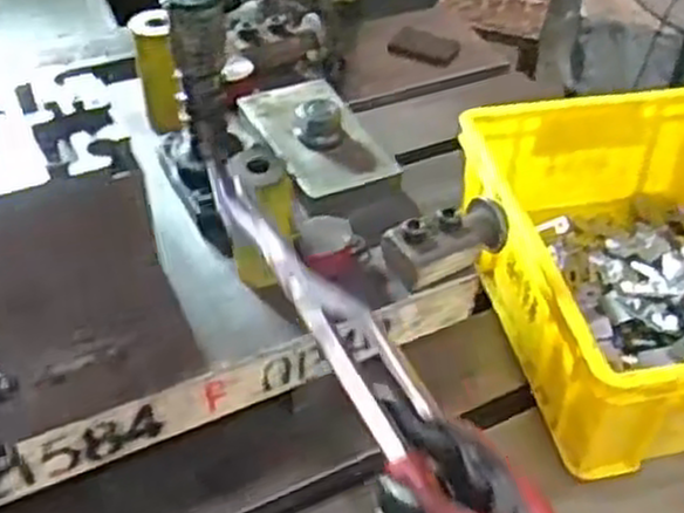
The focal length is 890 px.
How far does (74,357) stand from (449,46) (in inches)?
27.95

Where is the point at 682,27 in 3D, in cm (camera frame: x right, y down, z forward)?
(73.5, -49.6, 186.5)

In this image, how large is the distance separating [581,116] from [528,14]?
3.794 ft

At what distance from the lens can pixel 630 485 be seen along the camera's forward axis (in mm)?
691

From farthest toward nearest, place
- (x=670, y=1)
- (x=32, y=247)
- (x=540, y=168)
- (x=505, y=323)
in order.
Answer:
(x=670, y=1), (x=540, y=168), (x=505, y=323), (x=32, y=247)

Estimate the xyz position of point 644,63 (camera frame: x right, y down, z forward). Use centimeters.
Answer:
(71.3, -45.5, 204.4)

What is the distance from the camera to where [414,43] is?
1.14 metres

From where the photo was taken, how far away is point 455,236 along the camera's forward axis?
0.65 meters

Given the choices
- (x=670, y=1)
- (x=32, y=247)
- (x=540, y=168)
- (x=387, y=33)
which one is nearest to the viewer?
(x=32, y=247)

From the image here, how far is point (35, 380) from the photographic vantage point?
614mm

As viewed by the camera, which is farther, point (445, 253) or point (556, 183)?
point (556, 183)

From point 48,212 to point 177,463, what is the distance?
0.686 feet

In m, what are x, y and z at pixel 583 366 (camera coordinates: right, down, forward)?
(0.173, 0.079, 0.629)

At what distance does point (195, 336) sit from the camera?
61.7cm

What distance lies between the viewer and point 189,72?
653 mm

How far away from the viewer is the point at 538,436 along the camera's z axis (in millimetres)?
711

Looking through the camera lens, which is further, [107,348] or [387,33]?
[387,33]

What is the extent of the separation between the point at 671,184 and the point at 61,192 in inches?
24.80

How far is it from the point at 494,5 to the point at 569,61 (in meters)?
0.52

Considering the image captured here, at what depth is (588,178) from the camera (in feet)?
2.96

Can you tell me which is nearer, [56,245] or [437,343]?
[56,245]

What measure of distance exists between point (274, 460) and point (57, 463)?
17.0 centimetres

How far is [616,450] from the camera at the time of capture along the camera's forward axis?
2.223 ft
